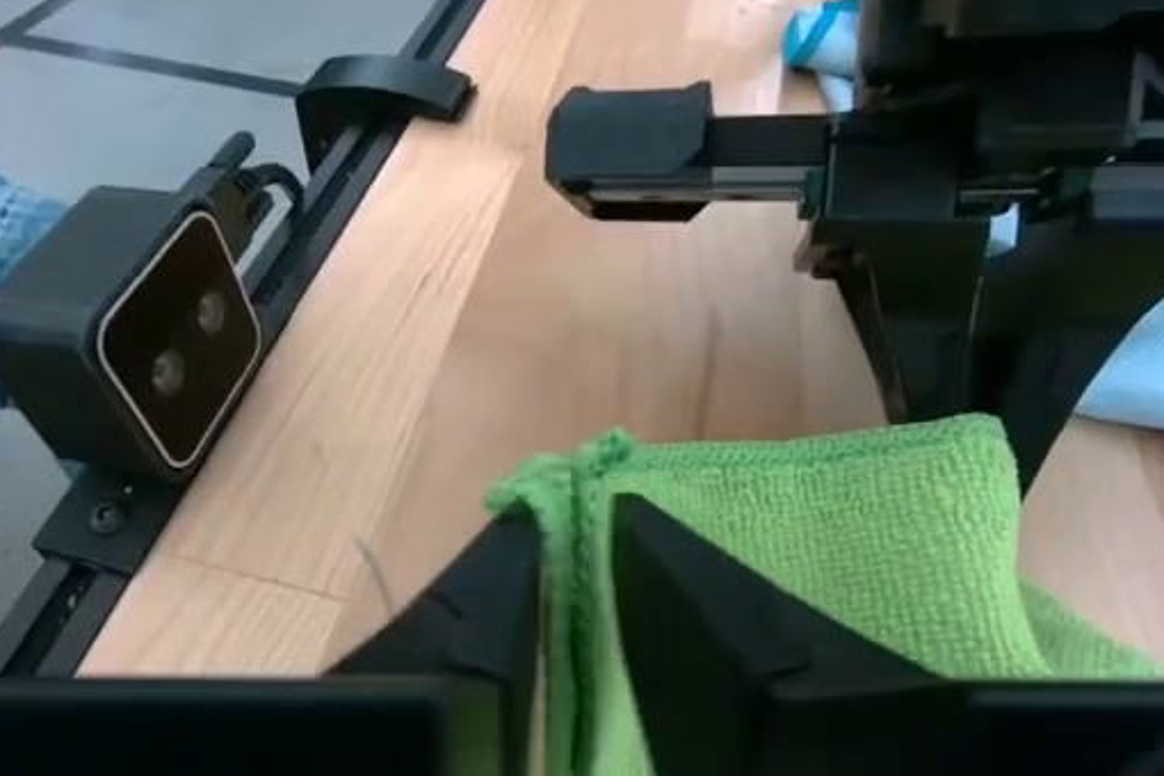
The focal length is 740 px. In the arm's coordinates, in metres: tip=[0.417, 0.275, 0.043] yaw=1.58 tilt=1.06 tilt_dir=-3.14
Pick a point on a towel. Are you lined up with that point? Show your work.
Towel: at (1160, 386)
Spot straight below the gripper: (552, 653)
Gap right in the image ≈ 0.159 m
Gap up in the image ≈ 0.068 m
Image right, in the arm's axes = (cos(yaw), sin(yaw)) = (cos(1.58), sin(1.58)) = (-0.009, 1.000)
Image up, in the arm's axes = (-sin(yaw), cos(yaw)) = (-1.000, -0.009)
Move = gap right × image right + gap up × image up = 0.159 × (-0.009, 1.000) + 0.068 × (-1.000, -0.009) = (-0.069, 0.158) m
Target = tip + move = (0.417, 0.275) + (-0.069, 0.158) = (0.348, 0.433) m
Distance to move = √((-0.069)² + 0.158²) = 0.172 m
Lined up (within 0.02 m)? 0.172 ≥ 0.02, so no
